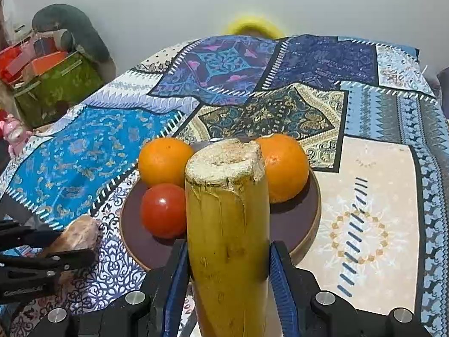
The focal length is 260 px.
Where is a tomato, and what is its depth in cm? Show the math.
Pixel: (163, 210)
Edges: (163, 183), (163, 239)
Apparent span = 239 - 183 = 56 px
True span: about 4.9 cm
Depth = focal length * true span / apparent span = 260 * 4.9 / 56 = 22.8 cm
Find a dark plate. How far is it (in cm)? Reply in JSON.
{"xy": [298, 226], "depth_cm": 21.3}
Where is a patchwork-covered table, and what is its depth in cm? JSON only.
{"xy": [384, 200], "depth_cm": 22.5}
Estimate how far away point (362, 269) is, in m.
0.189
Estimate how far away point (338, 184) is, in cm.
25.4
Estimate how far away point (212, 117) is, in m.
0.398
